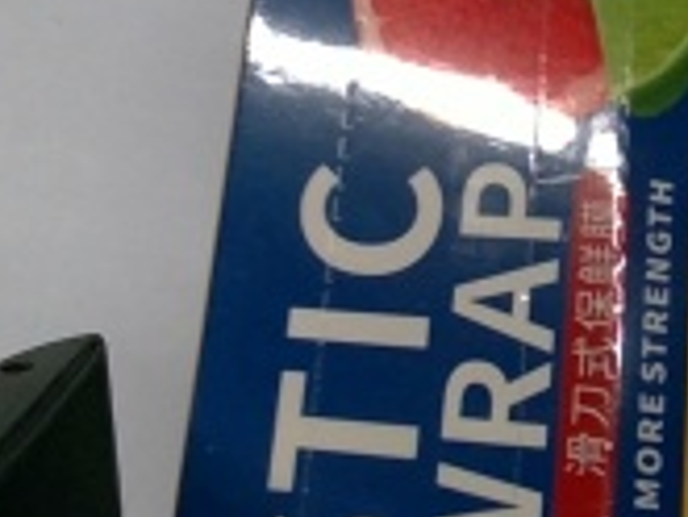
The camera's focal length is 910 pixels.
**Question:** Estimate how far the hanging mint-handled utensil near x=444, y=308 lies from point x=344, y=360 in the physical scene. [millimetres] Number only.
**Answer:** no hanging mint-handled utensil visible

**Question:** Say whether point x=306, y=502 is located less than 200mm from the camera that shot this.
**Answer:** yes

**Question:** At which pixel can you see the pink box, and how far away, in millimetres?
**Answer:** no pink box in view

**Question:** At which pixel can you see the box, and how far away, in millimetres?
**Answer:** x=477, y=364, 88mm

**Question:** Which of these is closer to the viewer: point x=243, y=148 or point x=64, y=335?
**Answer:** point x=243, y=148

